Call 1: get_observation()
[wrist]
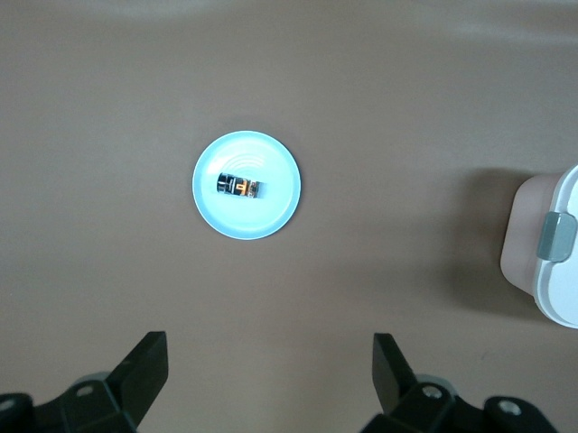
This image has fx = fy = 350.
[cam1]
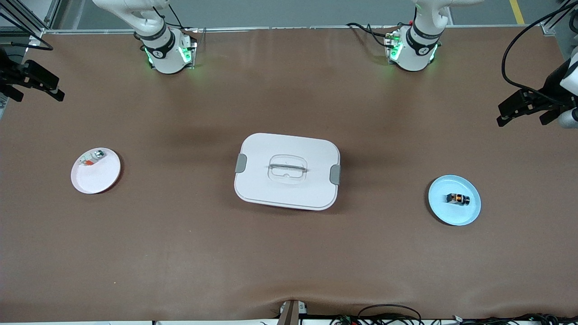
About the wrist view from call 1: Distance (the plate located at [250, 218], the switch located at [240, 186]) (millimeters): 60
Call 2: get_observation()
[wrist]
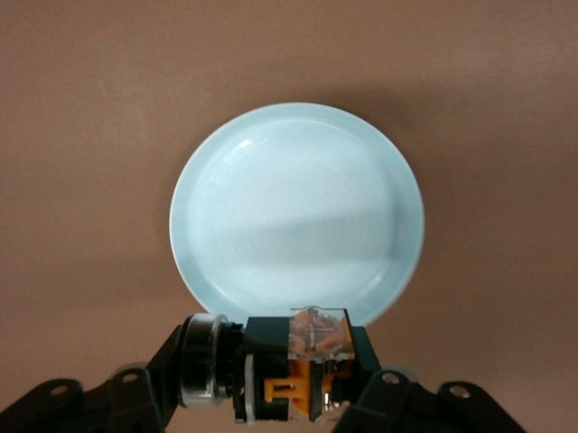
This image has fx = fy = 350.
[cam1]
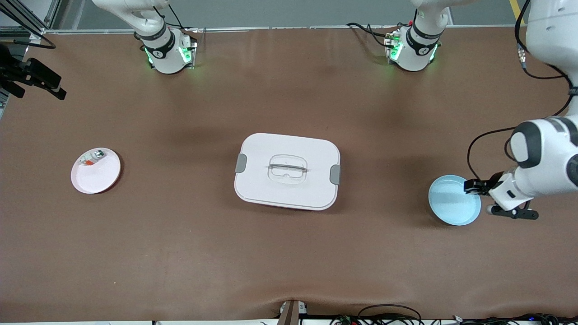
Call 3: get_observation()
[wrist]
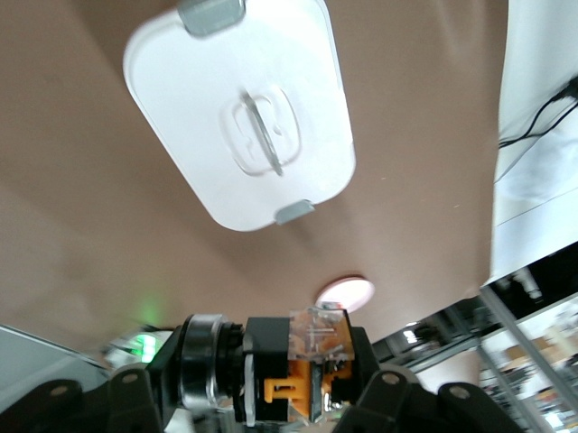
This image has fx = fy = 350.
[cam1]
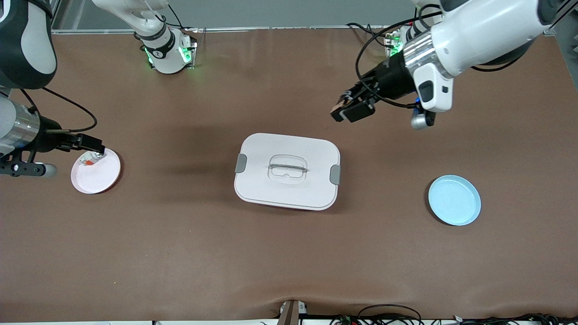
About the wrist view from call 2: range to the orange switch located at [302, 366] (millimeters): 120
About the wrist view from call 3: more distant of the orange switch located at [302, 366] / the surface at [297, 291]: surface at [297, 291]
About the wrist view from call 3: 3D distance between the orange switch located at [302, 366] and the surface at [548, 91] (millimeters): 927
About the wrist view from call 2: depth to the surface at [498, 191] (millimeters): 268
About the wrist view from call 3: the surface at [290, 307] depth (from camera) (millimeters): 1062
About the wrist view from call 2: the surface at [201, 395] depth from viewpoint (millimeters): 123
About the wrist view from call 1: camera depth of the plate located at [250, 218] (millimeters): 618
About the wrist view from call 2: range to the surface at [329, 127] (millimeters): 243
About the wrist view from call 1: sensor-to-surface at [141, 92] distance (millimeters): 605
